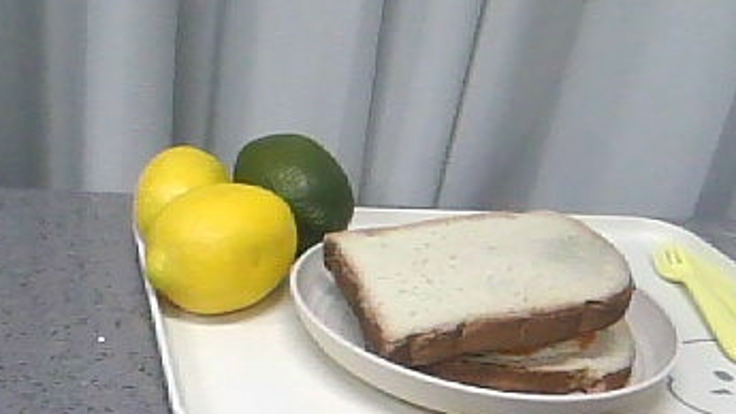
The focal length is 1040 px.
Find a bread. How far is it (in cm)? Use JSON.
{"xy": [438, 291], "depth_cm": 48.6}
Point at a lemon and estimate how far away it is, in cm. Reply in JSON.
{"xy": [225, 240], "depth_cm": 50.2}
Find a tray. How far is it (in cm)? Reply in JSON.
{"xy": [252, 389], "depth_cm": 46.9}
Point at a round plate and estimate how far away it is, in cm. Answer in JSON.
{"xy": [423, 389], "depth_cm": 44.6}
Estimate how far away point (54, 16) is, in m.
0.647
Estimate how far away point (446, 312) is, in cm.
47.0
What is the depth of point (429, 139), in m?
0.726
